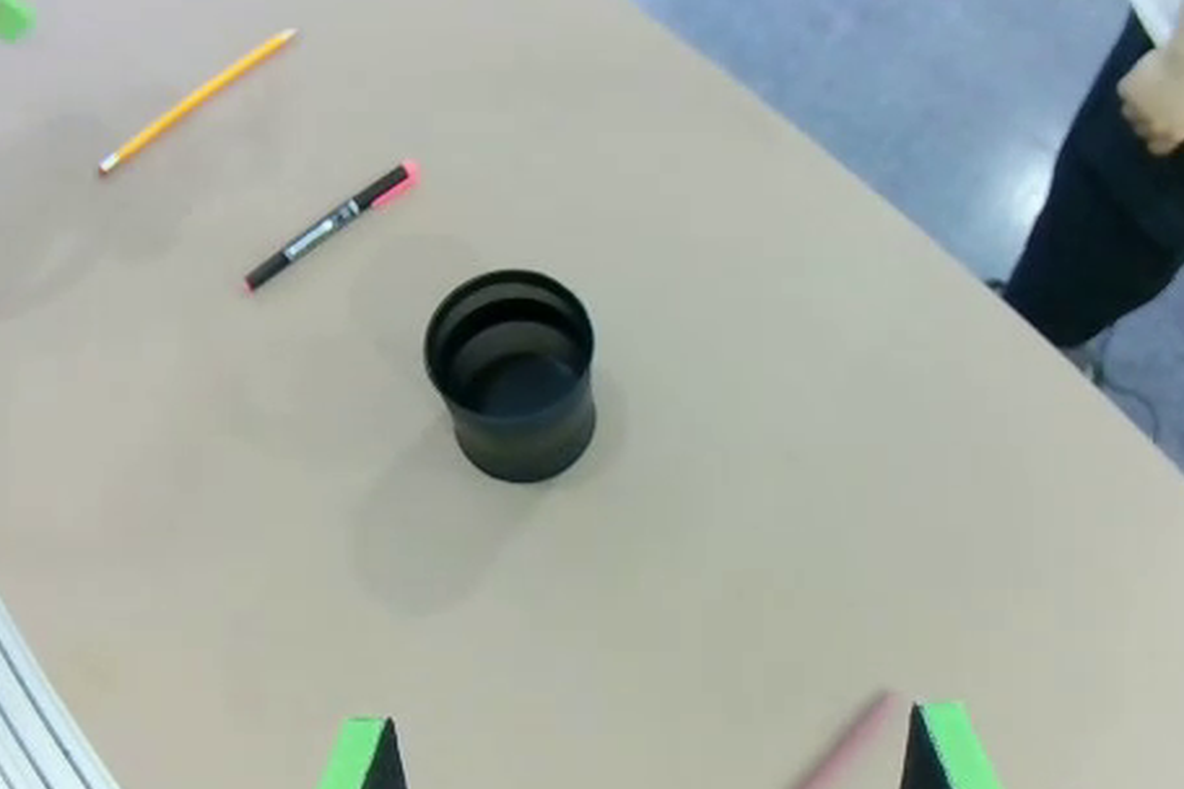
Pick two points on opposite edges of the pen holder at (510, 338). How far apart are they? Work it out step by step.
Physical span: about 11.5 cm
Opposite edges: (507, 271), (514, 481)
Apparent span = sqrt((514 - 507)^2 + (481 - 271)^2) = 210 px
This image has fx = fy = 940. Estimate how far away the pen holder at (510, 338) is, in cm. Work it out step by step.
Depth = focal length * physical span / apparent span = 940 * 11.5 / 210 = 51.5 cm
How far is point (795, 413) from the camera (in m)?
0.548
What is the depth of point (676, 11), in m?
1.879
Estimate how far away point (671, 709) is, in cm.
49.3
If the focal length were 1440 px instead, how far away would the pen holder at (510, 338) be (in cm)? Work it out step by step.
Depth = focal length * physical span / apparent span = 1440 * 11.5 / 210 = 78.9 cm
